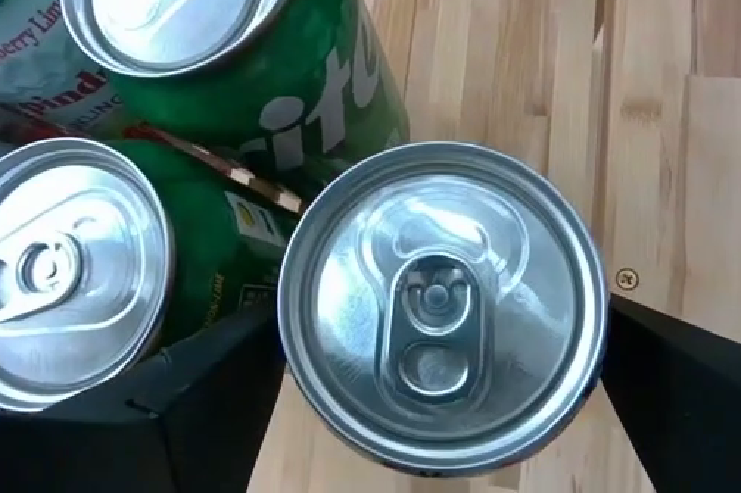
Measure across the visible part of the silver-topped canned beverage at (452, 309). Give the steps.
Actual span ≈ 5.7 cm
Opposite edges: (279, 309), (606, 309)
Span in pixels = 606 - 279 = 327 px
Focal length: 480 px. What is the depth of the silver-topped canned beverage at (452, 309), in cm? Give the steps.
Distance from the camera = focal length * actual span / span in pixels = 480 * 5.7 / 327 = 8.4 cm
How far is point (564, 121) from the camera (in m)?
0.372
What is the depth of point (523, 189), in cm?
8.4
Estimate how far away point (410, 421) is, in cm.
8.0
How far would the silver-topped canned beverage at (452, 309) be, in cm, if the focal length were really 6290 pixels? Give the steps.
Distance from the camera = focal length * actual span / span in pixels = 6290 * 5.7 / 327 = 109.6 cm
